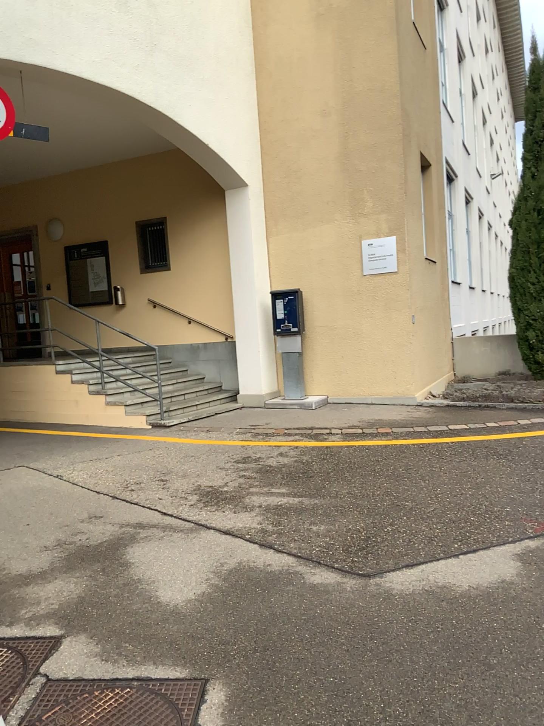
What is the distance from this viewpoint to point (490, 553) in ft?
11.8

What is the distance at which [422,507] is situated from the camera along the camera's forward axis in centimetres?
433

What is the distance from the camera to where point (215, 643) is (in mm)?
2750

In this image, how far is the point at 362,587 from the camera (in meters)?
3.25

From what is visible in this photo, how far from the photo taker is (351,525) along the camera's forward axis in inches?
162

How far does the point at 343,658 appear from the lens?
2598 millimetres

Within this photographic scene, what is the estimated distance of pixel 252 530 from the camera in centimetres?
410

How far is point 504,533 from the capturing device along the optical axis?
384 centimetres

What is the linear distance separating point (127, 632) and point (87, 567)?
862 millimetres

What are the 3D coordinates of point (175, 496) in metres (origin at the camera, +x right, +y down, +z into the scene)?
(-0.76, 1.13, 4.84)

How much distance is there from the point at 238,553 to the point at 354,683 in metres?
1.43

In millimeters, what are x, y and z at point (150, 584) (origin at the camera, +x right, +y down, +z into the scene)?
(-677, 1285, 3381)

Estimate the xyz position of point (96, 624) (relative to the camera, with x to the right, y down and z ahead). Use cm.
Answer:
(-86, 133, 298)

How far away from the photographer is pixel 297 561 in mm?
3611
